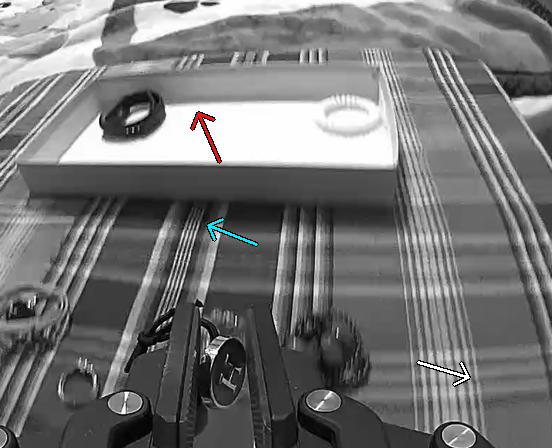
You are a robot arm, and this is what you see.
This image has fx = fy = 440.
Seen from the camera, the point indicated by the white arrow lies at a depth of 0.189 metres.
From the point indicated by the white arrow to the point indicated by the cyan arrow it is 0.179 metres.
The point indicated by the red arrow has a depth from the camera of 0.386 metres.
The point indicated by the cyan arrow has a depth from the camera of 0.278 metres.
